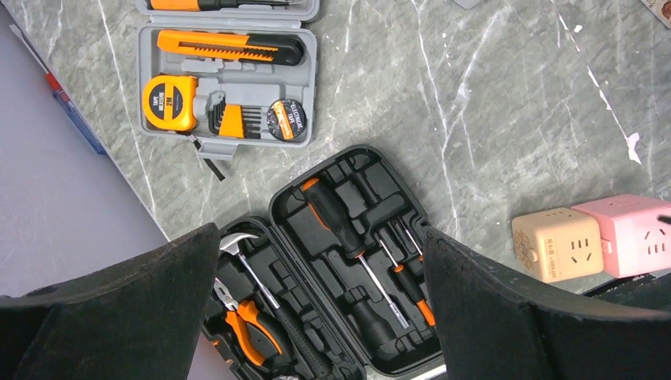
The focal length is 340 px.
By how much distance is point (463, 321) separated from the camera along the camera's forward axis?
10.1 cm

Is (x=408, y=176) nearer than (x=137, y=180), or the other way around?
(x=408, y=176)

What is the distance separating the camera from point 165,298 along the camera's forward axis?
0.329 feet

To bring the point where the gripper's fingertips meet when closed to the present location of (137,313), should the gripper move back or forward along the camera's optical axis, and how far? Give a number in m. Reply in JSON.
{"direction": "back", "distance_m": 0.063}

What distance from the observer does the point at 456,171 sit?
37.4 cm

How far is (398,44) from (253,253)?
0.925ft

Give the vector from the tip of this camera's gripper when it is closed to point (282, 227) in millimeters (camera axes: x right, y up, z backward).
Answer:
(-53, -22, -235)

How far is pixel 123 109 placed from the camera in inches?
16.27

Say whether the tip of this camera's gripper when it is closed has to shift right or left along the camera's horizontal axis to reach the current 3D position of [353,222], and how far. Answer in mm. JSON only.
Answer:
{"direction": "right", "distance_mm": 27}

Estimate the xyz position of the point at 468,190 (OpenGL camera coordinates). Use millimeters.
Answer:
(147, 2, -376)

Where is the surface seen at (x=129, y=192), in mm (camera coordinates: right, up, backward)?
(-270, -1, -447)

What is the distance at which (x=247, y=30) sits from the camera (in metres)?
0.35

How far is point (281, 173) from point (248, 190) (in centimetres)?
4.6

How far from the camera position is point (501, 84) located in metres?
0.35

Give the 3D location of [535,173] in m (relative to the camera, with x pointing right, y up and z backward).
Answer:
(0.215, 0.020, -0.363)

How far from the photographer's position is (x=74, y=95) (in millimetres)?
418

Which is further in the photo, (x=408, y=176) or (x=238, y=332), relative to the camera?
(x=238, y=332)

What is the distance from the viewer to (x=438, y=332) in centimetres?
12.5

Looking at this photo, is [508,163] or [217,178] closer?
[508,163]

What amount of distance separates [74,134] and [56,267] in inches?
7.72

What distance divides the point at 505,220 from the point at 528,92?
0.452 feet

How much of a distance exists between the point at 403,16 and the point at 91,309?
0.37 metres

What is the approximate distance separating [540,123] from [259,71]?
30.5 centimetres

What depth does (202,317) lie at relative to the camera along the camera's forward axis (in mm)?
130

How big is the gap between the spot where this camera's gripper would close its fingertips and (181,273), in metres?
0.06
